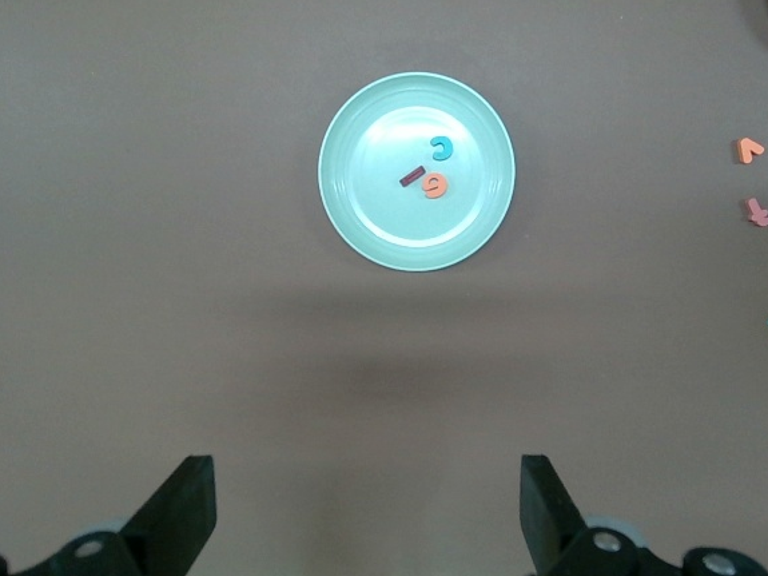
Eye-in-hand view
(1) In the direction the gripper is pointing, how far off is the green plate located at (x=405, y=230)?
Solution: 391mm in the pointing direction.
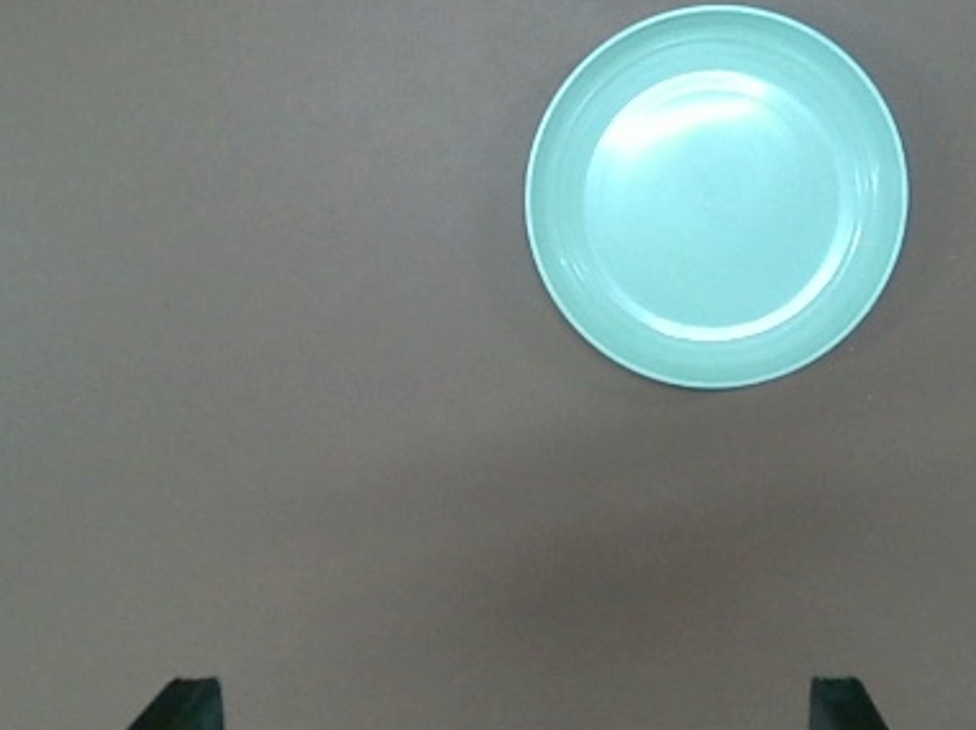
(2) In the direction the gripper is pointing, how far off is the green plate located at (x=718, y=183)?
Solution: 378mm in the pointing direction.
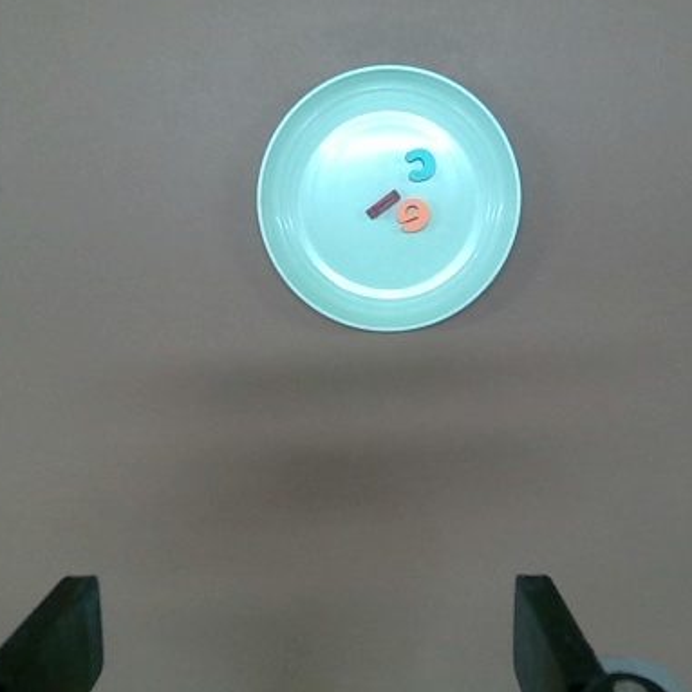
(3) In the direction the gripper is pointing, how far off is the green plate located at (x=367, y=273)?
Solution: 395mm in the pointing direction.
